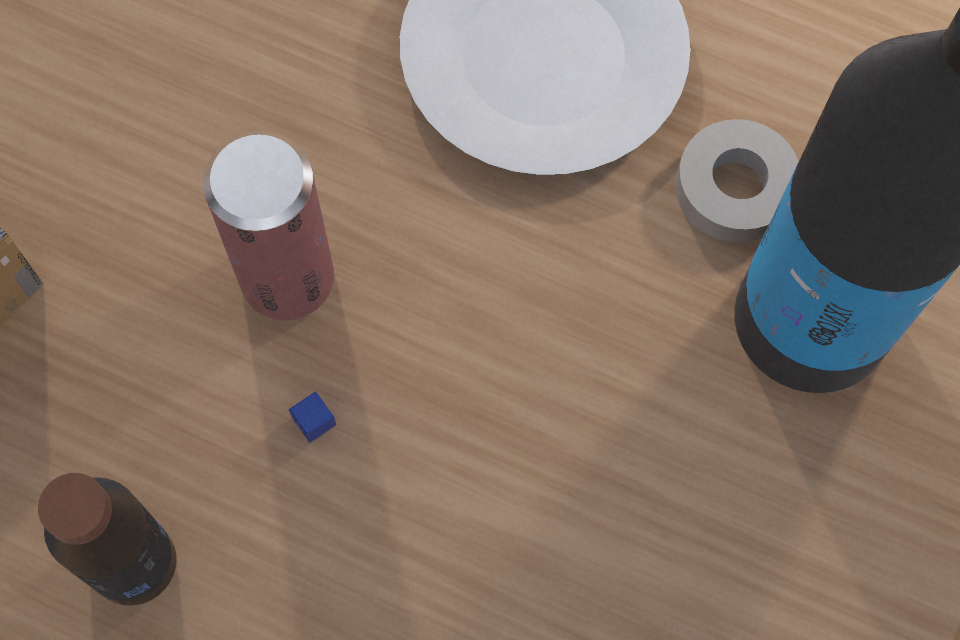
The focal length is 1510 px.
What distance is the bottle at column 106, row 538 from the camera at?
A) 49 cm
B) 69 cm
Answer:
B) 69 cm
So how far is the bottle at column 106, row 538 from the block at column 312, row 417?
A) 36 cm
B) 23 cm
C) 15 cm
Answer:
C) 15 cm
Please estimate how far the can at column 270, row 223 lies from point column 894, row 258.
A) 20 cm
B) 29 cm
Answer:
B) 29 cm
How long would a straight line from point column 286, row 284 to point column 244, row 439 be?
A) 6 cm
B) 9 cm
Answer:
B) 9 cm
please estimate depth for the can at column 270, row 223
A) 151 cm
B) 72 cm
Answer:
B) 72 cm
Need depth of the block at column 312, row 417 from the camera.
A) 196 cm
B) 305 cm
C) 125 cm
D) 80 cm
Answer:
D) 80 cm
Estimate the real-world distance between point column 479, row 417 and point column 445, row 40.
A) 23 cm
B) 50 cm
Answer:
A) 23 cm
